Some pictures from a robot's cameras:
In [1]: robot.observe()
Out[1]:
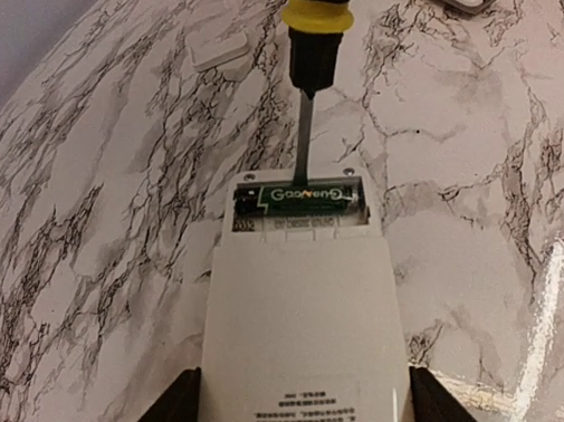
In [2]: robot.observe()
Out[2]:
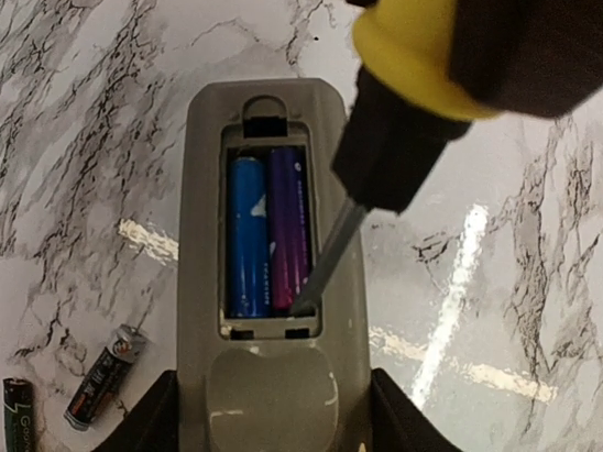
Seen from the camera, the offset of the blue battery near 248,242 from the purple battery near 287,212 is 1.0 cm to the left, 0.7 cm down and 0.2 cm back.
